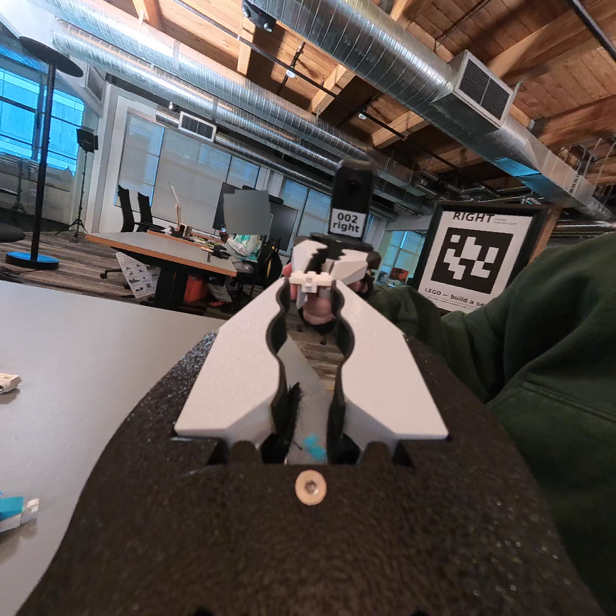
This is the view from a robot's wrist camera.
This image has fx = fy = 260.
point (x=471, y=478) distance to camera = 5.5 centimetres
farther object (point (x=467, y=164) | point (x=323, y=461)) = Point (x=467, y=164)
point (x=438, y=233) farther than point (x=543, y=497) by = 51.3 centimetres
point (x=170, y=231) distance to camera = 275.4 centimetres
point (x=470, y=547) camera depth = 4.3 centimetres
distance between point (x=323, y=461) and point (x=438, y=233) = 70.4 centimetres
